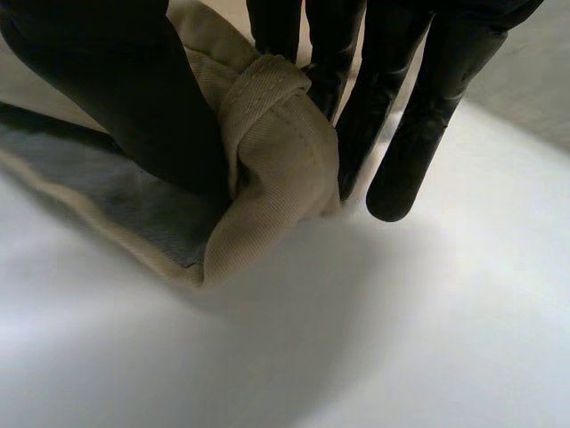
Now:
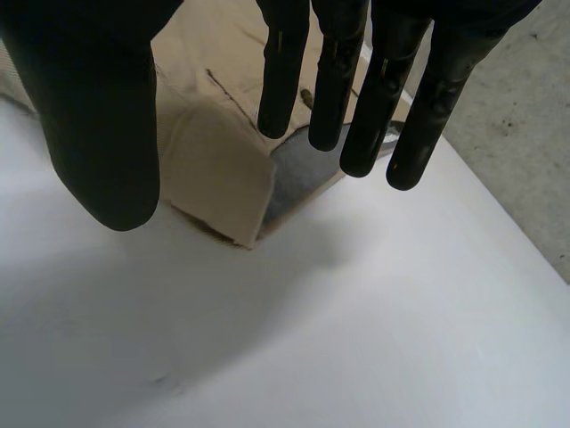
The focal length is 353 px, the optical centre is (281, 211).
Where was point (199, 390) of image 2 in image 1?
out of view
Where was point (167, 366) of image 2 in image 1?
out of view
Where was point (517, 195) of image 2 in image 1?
out of view
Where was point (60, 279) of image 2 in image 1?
out of view
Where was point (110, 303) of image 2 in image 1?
out of view
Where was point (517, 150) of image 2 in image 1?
out of view
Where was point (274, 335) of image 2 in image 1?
out of view
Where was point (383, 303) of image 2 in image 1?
out of view
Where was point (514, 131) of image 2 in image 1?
out of view
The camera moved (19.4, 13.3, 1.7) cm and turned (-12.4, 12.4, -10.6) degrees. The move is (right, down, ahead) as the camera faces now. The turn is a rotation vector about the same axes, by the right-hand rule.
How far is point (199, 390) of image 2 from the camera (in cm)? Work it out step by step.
Same point in image 1: out of view, so can't triangulate
Depth by eye ≈ 10.9 cm
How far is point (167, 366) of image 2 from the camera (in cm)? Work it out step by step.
Same point in image 1: out of view, so can't triangulate
Depth by eye ≈ 10.8 cm
